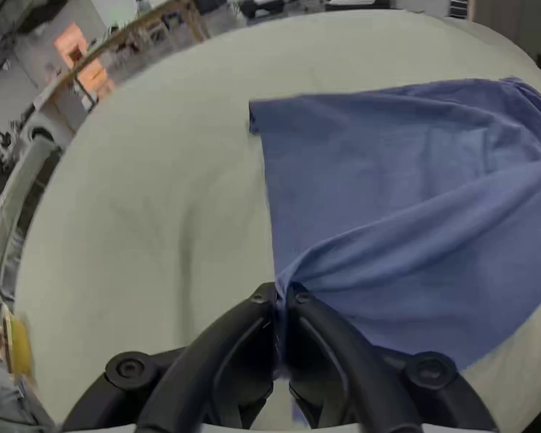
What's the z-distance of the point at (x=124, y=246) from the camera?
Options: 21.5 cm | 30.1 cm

21.5 cm

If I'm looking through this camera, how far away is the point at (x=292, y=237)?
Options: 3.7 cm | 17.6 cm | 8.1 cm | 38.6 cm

17.6 cm

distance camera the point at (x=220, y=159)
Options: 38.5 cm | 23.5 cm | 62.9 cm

23.5 cm

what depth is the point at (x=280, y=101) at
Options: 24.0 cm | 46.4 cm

24.0 cm

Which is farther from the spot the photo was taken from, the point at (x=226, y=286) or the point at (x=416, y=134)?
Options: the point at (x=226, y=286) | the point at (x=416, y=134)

the point at (x=416, y=134)

